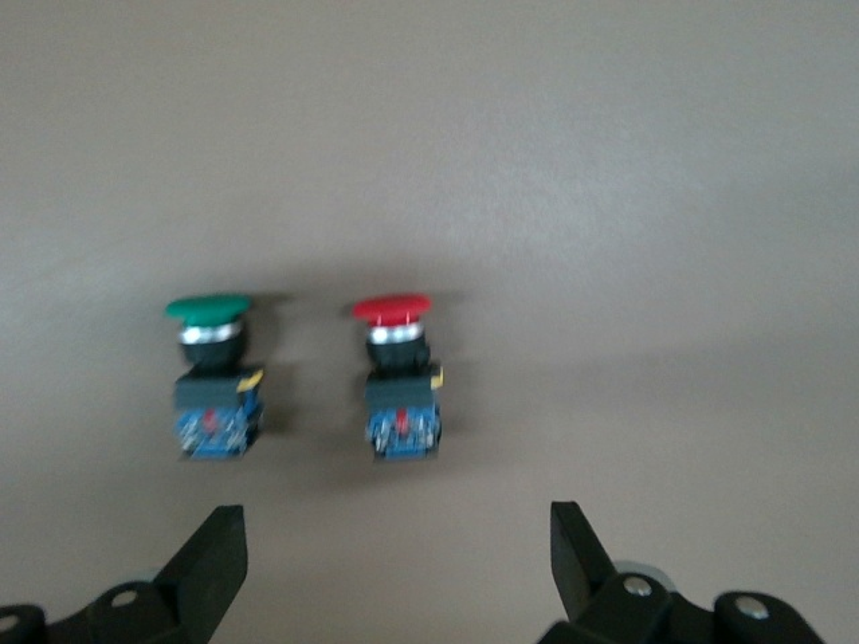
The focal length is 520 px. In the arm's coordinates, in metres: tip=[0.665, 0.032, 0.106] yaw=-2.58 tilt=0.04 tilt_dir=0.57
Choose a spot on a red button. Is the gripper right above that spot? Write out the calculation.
Red button: at (399, 384)
Where the gripper would land: (415, 423)
Offset right in the image ≈ -0.007 m
Offset up in the image ≈ 0.020 m
Image right, in the arm's axes = (cos(yaw), sin(yaw)) = (cos(-2.58), sin(-2.58)) = (-0.846, -0.533)
Image up, in the arm's axes = (-sin(yaw), cos(yaw)) = (0.533, -0.846)
Move = offset right · image right + offset up · image up = -0.007 · (-0.846, -0.533) + 0.020 · (0.533, -0.846) = (0.017, -0.013) m
Goal = tip + move = (0.665, 0.032) + (0.017, -0.013) = (0.682, 0.019) m
Distance to move = √(0.017² + (-0.013)²) = 0.021 m
Lined up (within 0.02 m)? 0.021 ≥ 0.02, so no
